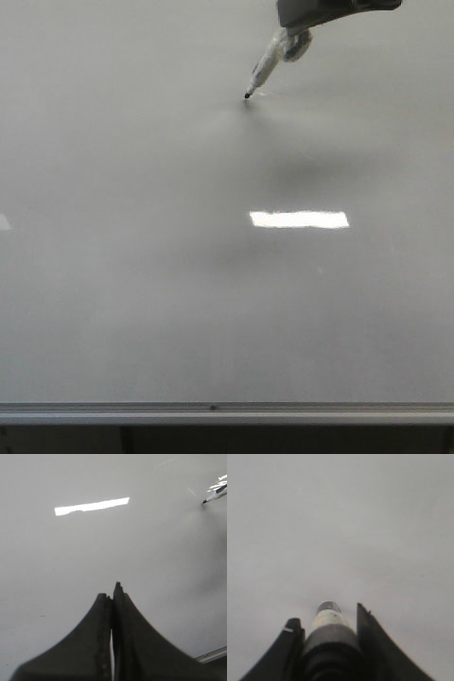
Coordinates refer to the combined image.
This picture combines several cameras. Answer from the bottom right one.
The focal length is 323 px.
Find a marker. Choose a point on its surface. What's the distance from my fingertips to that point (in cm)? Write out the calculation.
Where the fingertips would meet: pixel (334, 641), depth: about 11.7 cm
Marker: pixel (329, 660), depth: about 8.6 cm
Ahead = object depth - fingertip depth = 8.6 - 11.7 = -3.1 cm
Right of the fingertips: about -0.2 cm
Down from the fingertips: about -0.4 cm
Distance = sqrt(ahead^2 + right^2 + down^2) = sqrt((-3.1)^2 + (-0.2)^2 + (-0.4)^2) = 3.1 cm
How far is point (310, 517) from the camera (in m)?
0.22
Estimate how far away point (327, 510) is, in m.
0.22
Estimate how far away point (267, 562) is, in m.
0.23
